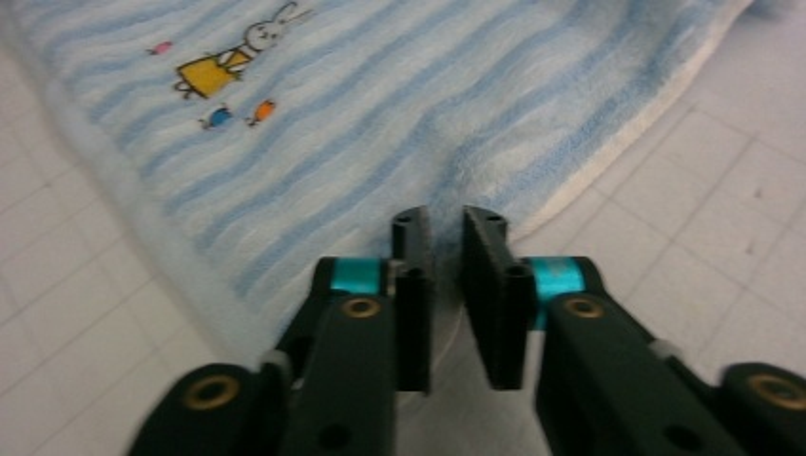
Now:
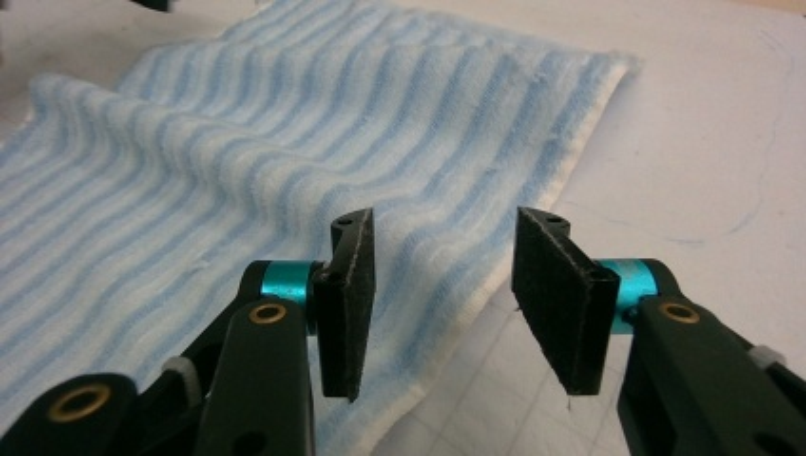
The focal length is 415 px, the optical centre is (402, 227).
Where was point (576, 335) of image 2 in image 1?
on the gripper
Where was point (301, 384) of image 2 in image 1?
on the gripper
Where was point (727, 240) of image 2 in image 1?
out of view
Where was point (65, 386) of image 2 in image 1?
on the gripper
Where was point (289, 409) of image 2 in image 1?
on the gripper
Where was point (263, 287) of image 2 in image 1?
on the gripper
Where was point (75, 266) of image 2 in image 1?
[221, 21]
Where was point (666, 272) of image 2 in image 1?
on the gripper
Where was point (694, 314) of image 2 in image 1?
on the gripper
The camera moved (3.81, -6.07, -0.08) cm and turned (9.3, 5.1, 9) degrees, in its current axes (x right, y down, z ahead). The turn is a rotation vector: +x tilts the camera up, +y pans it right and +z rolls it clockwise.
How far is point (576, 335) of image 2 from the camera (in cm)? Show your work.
Same point in image 1: it moves with the camera, so can't triangulate
Depth by eye ≈ 7.4 cm
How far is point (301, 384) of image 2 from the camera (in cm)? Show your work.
Same point in image 1: it moves with the camera, so can't triangulate
Depth by eye ≈ 5.5 cm
